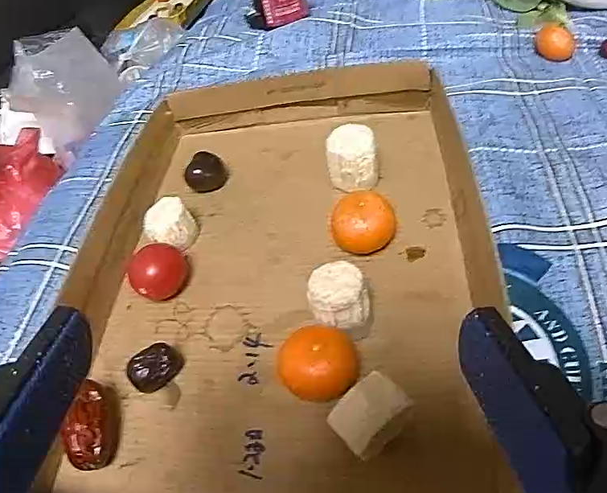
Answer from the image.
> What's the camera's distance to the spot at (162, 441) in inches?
8.2 in
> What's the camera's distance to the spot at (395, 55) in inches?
15.3 in
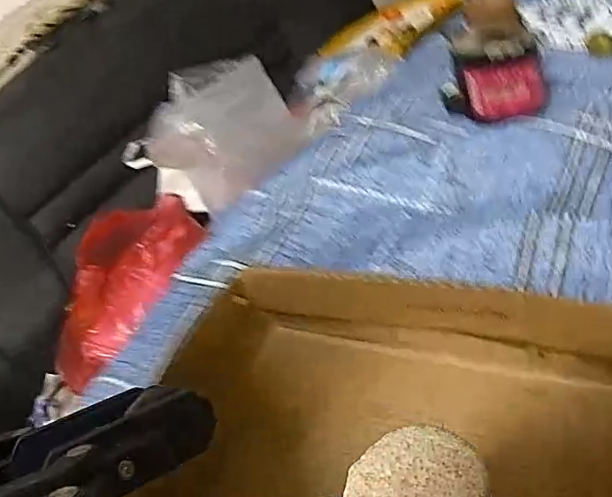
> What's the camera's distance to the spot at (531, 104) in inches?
12.6 in
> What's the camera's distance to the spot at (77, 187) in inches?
36.7 in
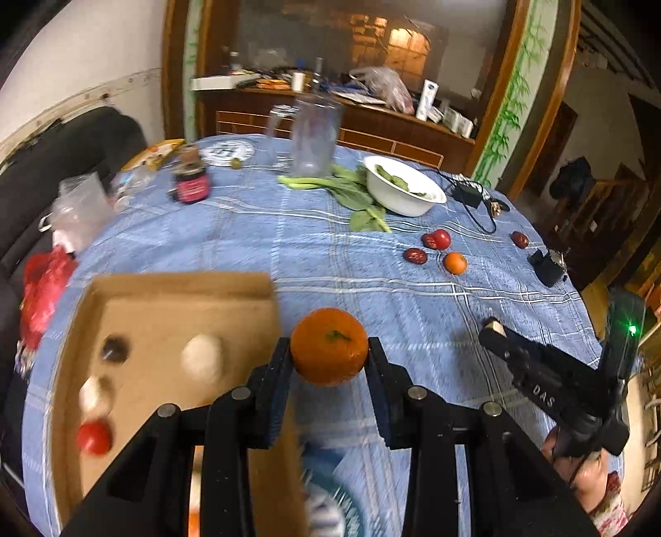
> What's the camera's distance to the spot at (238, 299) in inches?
9.2 in
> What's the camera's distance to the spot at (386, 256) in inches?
12.8 in
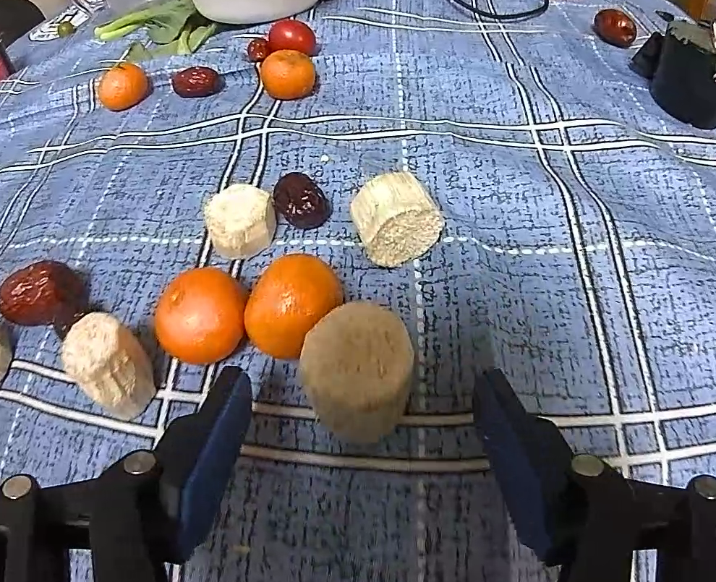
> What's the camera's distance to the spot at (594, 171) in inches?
7.4 in
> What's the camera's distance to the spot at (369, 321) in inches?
4.7 in
